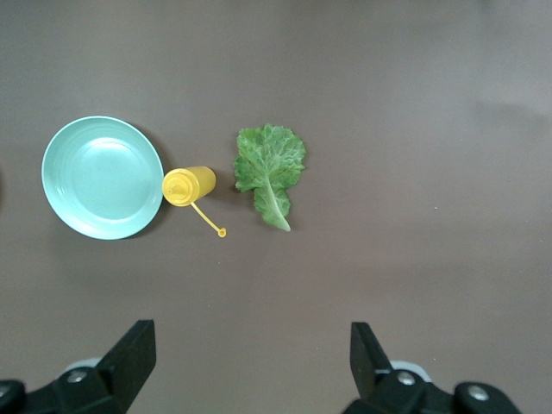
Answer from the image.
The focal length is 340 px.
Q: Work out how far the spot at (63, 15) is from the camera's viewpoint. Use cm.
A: 51.6 cm
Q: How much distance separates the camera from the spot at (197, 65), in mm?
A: 525 mm
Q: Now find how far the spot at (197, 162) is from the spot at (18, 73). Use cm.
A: 31.7 cm
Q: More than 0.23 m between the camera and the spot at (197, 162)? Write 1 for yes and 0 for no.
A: 1
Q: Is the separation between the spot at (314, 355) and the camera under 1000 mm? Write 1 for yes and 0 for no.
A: 1
